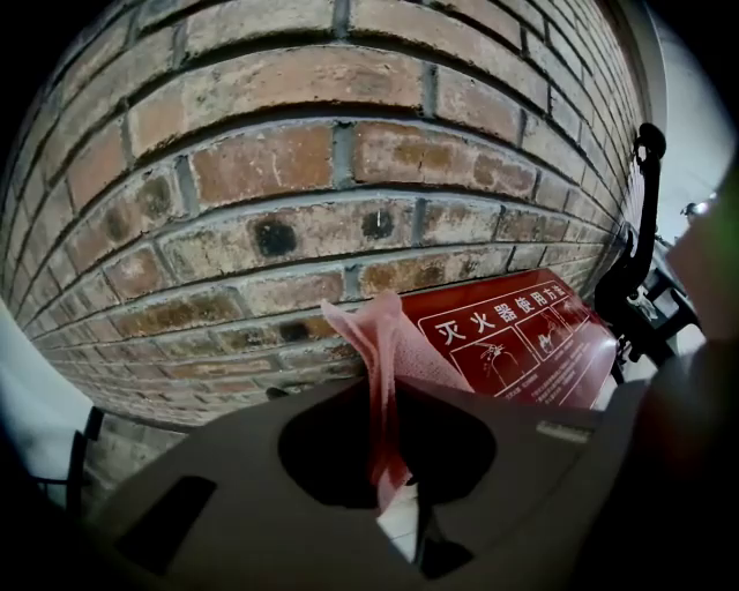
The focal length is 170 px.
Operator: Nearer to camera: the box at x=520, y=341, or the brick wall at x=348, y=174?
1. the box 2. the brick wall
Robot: 2
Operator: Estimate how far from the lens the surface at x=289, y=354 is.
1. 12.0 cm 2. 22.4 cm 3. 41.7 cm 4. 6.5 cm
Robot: 2
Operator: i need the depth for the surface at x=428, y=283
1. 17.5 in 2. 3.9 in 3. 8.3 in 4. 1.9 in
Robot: 3
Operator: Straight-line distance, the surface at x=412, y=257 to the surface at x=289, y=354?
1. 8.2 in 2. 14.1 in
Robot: 1
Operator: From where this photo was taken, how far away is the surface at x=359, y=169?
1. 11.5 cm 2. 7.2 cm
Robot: 1
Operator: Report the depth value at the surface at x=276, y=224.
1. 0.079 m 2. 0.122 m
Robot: 2
